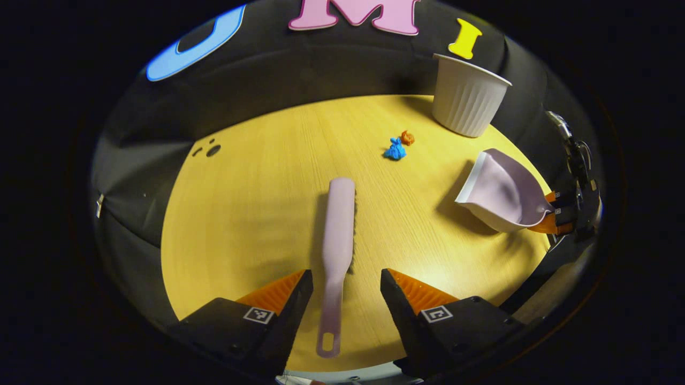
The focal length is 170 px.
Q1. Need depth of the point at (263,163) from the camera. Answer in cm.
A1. 35

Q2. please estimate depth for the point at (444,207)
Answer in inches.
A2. 11

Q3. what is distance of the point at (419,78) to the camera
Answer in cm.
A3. 42

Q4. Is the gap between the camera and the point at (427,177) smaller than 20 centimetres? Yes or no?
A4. No

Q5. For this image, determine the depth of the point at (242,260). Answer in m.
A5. 0.23

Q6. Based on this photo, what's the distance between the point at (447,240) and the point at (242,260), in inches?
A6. 13

